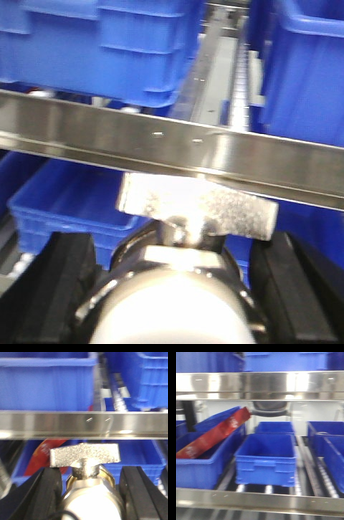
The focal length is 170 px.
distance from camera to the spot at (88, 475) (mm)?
108 mm
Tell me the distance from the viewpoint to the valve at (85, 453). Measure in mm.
114 mm
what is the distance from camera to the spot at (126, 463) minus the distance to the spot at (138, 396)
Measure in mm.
440 mm
